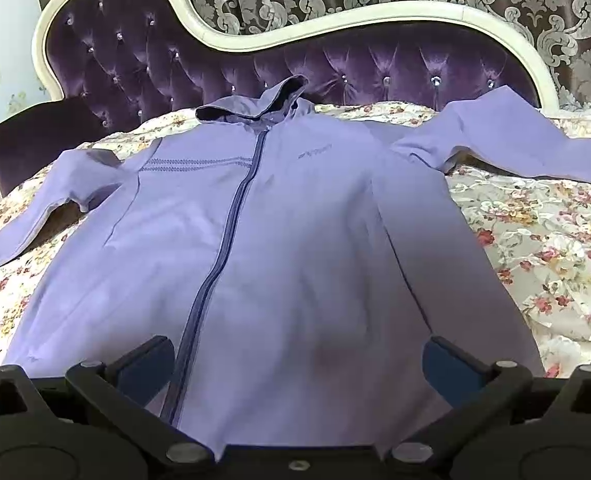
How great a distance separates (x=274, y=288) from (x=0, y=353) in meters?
0.311

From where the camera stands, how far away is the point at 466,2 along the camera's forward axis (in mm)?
532

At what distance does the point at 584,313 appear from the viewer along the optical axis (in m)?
0.217

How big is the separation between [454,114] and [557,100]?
1.036 ft

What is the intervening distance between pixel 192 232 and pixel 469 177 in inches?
11.71

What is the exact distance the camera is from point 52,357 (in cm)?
24.6

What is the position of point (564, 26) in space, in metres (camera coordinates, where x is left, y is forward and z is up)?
(-0.431, 0.430, 0.351)

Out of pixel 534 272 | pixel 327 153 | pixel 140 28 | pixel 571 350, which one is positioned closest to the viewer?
pixel 571 350

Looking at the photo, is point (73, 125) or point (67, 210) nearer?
point (67, 210)

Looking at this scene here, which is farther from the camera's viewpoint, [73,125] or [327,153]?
[73,125]

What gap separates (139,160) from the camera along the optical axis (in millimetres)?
509

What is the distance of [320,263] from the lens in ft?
0.909

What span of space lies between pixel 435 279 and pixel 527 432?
0.207 m

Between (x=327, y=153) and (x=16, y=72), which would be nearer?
(x=327, y=153)

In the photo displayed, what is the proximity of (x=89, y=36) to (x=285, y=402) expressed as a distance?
3.371 ft

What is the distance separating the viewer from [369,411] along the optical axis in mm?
185

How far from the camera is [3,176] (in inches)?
28.32

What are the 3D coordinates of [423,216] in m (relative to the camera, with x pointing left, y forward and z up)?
(-0.109, 0.313, 0.021)

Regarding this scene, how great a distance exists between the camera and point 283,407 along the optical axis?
0.639 feet

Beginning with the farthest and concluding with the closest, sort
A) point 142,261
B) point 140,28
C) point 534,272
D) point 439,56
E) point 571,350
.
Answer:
point 140,28 → point 439,56 → point 142,261 → point 534,272 → point 571,350

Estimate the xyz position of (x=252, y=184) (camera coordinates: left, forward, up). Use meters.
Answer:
(0.049, 0.431, 0.063)

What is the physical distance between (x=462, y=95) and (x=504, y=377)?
0.621 metres

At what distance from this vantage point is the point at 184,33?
81.5cm
